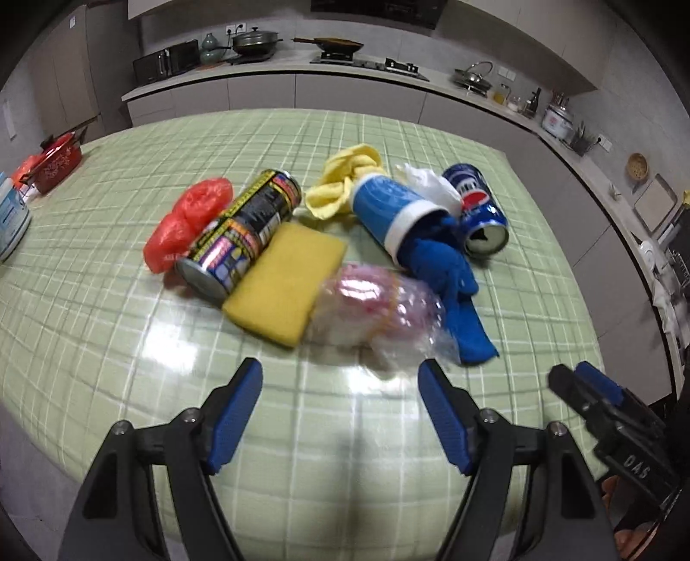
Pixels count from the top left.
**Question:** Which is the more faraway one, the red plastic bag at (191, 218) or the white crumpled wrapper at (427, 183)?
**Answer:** white crumpled wrapper

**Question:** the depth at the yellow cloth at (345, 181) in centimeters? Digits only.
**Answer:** 26.2

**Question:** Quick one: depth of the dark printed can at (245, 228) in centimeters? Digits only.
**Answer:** 19.7

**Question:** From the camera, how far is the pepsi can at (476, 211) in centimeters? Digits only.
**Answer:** 22.7

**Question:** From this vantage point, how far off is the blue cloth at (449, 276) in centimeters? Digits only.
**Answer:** 19.1

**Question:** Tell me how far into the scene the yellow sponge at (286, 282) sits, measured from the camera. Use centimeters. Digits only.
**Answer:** 20.0

